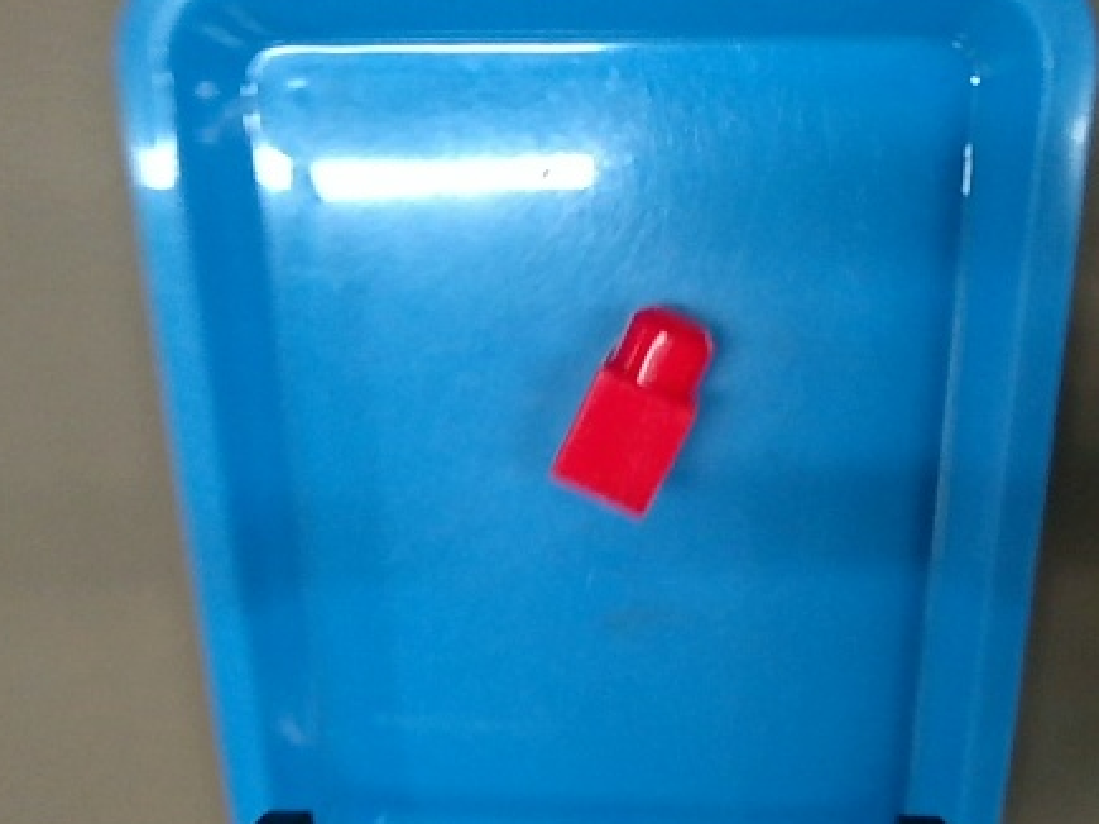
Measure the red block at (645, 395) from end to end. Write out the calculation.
Physical size ≈ 6.0 cm
Endpoints: (597, 496), (684, 316)
Size in the image = sqrt((684 - 597)^2 + (496 - 316)^2) = 200 px
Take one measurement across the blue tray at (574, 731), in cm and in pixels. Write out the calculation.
Physical size ≈ 26.4 cm
Endpoints: (175, 453), (1049, 447)
Size in the image = sqrt((1049 - 175)^2 + (453 - 447)^2) = 874 px
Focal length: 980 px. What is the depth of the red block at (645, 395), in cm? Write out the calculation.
Distance = focal length * physical size / size in the image = 980 * 6.0 / 200 = 29.4 cm
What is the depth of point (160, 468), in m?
0.332
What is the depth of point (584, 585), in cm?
33.7
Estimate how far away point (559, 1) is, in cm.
26.2
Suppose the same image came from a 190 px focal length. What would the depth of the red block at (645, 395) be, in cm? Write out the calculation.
Distance = focal length * physical size / size in the image = 190 * 6.0 / 200 = 5.7 cm
